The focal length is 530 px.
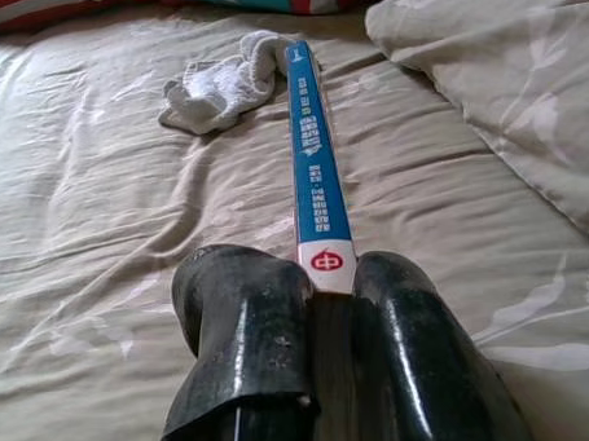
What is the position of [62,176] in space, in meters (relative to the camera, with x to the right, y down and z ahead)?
(-0.244, -0.045, 0.554)

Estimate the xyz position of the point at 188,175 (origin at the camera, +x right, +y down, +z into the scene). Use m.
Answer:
(-0.101, -0.042, 0.499)

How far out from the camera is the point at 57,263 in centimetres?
43.7

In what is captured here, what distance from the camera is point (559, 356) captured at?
254mm

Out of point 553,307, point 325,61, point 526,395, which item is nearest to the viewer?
point 526,395

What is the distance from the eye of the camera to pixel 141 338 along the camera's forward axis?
0.347m

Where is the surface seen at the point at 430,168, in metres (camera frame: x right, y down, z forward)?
(0.110, -0.041, 0.416)

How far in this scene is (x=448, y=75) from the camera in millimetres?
444

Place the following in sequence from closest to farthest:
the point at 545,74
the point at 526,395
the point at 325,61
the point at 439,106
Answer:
the point at 526,395 < the point at 545,74 < the point at 439,106 < the point at 325,61

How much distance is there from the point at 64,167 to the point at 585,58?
19.65 inches

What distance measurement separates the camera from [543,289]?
0.290 meters

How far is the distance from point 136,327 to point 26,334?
0.288 feet

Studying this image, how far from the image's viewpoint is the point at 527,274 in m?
0.302

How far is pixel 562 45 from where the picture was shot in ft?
1.071

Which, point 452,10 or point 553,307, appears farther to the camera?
point 452,10

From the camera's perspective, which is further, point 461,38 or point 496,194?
point 461,38

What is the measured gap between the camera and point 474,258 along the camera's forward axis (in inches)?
12.90

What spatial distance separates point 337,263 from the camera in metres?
0.106

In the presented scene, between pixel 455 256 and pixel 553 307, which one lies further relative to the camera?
pixel 455 256

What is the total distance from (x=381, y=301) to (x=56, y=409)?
307 millimetres

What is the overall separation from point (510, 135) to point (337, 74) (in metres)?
0.269

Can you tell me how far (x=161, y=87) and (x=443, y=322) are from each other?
655mm

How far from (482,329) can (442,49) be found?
26.4 centimetres
